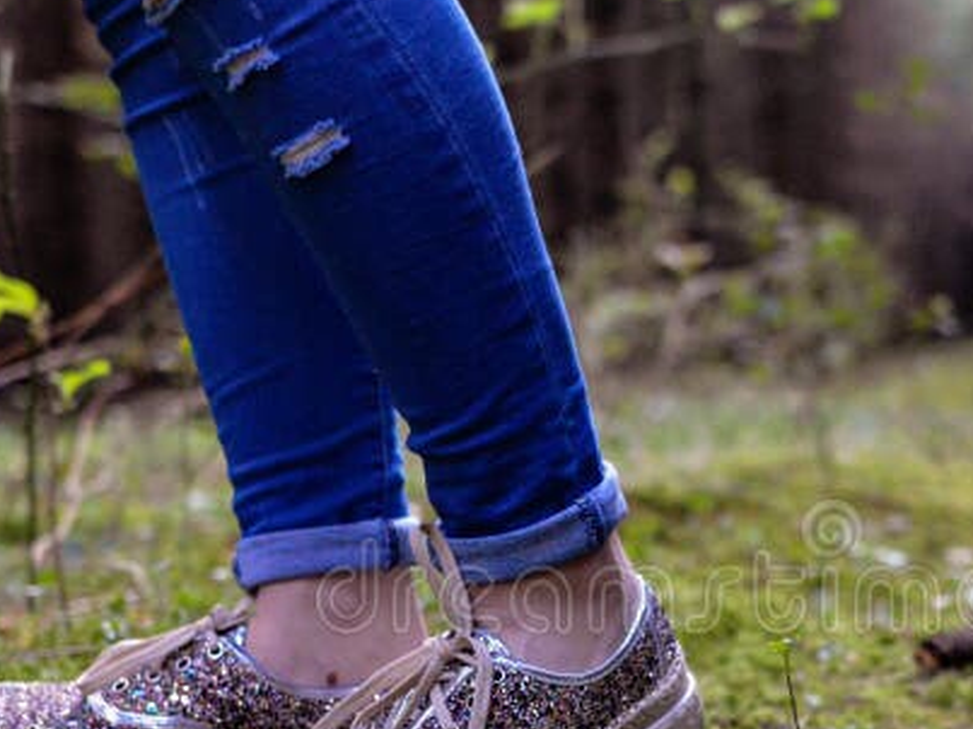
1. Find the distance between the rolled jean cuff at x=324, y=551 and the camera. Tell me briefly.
The distance from the camera to the rolled jean cuff at x=324, y=551 is 33.9in.
